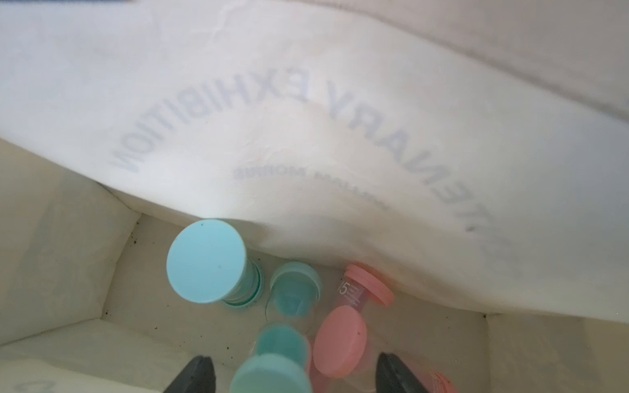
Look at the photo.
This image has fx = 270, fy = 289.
How much extra distance from the camera does pixel (115, 329) have compared with pixel (200, 57) in cm? -> 12 centimetres
How far off is pixel (313, 94) from whoever took this picture in cm? -> 9 centimetres
How far back from the lens is pixel (147, 322) in cm? -> 22 centimetres
What's farther from the viewpoint: pixel (402, 26) or pixel (123, 304)? -> pixel (123, 304)
Let me know whether pixel (138, 328) is farther from the camera than 50 centimetres. -> no
